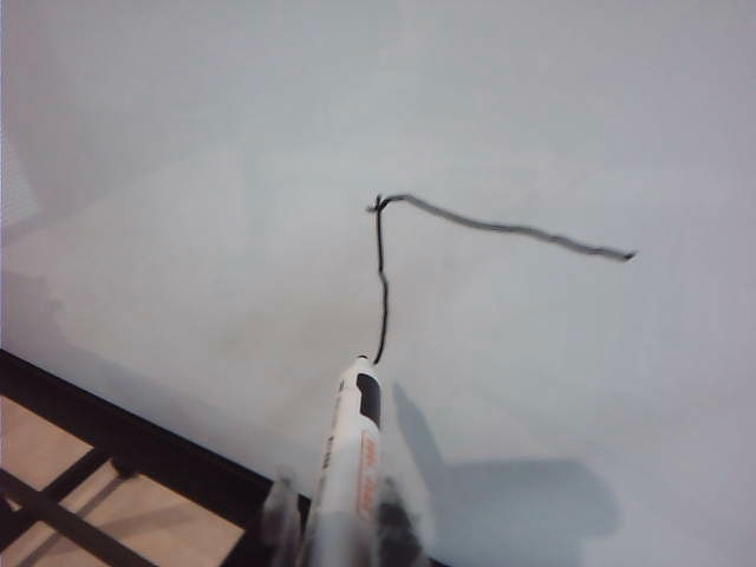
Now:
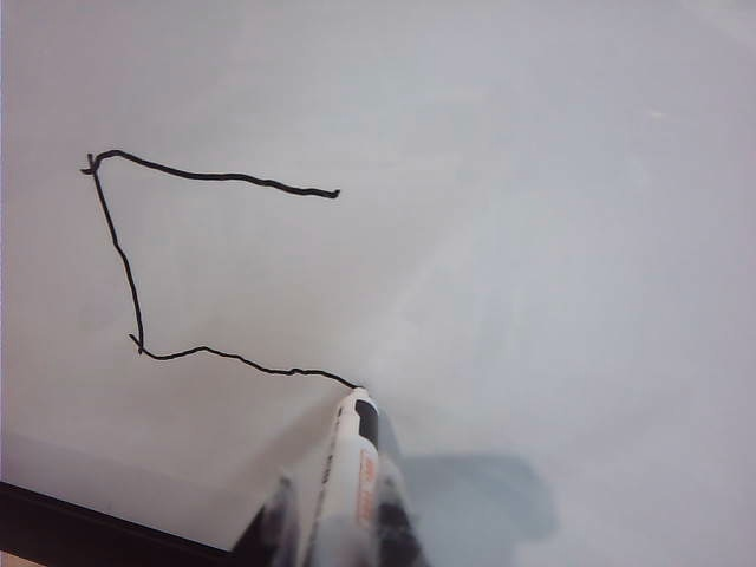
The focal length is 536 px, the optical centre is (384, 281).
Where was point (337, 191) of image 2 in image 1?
[631, 255]
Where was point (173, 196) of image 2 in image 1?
[450, 239]
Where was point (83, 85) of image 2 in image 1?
[390, 138]
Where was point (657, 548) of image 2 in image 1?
out of view
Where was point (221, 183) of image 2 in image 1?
[503, 234]
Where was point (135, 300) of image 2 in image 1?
[384, 321]
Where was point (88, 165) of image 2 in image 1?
[374, 205]
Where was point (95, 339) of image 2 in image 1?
[334, 347]
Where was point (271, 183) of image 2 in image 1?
[557, 240]
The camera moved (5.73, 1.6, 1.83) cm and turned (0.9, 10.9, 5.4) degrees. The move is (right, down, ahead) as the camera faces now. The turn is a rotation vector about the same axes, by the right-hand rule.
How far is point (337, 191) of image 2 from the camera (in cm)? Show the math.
Same point in image 1: (631, 255)
Lens distortion: small
With the camera's turn undone = (631, 255) rotated by (-0.9, -10.9, -5.4) degrees = (513, 248)
Disparity in x = 513 − 337 = 176 px
Pixels from centre = 513 − 384 = 129 px
Depth = (focal length × move right − pixels from centre × move ahead) ÷ disparity = (536 × 5.73 − 129 × 1.83) ÷ 176 = (3071.28 − 236.07) ÷ 176 = 2835.21 ÷ 176 = 16.1 cm
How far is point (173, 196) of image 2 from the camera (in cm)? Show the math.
Same point in image 1: (450, 239)
Lens distortion: small
With the camera's turn undone = (450, 239) rotated by (-0.9, -10.9, -5.4) degrees = (344, 246)
Disparity in x = 344 − 173 = 171 px
Pixels from centre = 344 − 384 = -40 px
Depth = (focal length × move right − pixels from centre × move ahead) ÷ disparity = (536 × 5.73 − (-40) × 1.83) ÷ 171 = (3071.28 − (-73.2)) ÷ 171 = 3144.48 ÷ 171 = 18.4 cm
